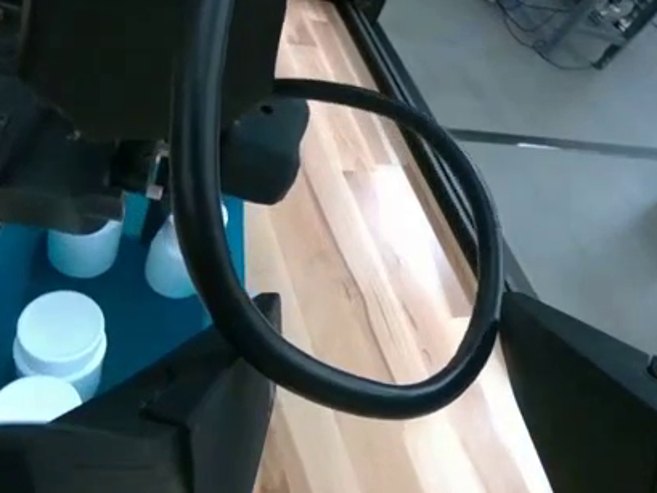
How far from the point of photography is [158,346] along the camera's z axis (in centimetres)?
33.1

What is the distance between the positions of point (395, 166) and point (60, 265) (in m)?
0.323

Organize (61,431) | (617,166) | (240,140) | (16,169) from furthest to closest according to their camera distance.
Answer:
(617,166)
(240,140)
(16,169)
(61,431)

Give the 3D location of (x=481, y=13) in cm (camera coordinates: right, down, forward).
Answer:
(95.3, -145.2, 316.7)

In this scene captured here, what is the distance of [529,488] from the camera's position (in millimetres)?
380

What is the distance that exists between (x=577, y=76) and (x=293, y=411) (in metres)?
3.465

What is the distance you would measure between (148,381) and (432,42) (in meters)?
2.901

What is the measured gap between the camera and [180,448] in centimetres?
6.2

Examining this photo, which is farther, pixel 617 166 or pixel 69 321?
pixel 617 166

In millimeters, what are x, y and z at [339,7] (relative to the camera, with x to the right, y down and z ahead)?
(15, -310, 667)

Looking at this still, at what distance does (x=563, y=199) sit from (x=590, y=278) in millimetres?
417

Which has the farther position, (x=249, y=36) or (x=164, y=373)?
(x=249, y=36)

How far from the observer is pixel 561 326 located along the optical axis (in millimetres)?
84

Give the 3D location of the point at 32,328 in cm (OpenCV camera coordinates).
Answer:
(-13.2, 3.7, 24.0)

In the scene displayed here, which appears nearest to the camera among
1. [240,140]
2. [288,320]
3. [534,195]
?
[240,140]

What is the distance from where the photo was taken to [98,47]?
0.120 m

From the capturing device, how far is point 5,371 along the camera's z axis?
264mm

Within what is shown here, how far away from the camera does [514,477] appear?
1.248ft

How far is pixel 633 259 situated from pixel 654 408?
252.4 cm

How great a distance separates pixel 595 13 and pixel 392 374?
373.1 cm

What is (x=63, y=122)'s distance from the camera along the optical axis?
182 mm

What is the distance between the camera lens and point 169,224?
0.305 metres

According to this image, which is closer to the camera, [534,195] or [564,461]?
[564,461]
